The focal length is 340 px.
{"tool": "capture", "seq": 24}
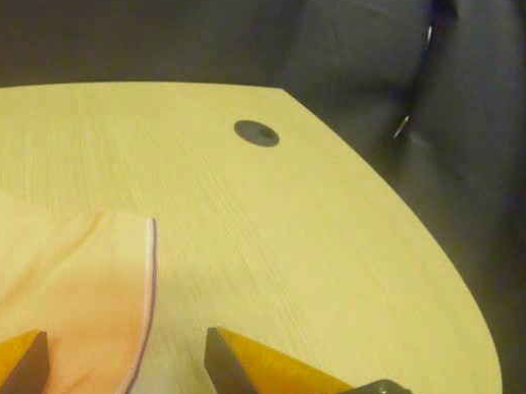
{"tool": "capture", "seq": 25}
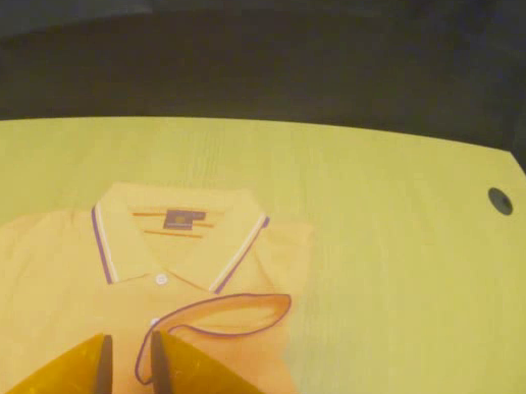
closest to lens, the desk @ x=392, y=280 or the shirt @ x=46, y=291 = The shirt.
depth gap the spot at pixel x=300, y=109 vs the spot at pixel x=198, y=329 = 0.27 meters.
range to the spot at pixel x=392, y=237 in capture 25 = 0.33 meters.
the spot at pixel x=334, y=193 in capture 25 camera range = 0.37 meters.
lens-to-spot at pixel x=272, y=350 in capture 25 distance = 0.22 meters.
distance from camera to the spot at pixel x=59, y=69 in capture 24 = 0.33 meters.
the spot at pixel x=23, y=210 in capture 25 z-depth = 0.29 meters.
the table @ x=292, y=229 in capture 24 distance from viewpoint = 0.25 meters.
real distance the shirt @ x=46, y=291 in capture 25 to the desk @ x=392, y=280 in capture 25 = 0.32 meters.
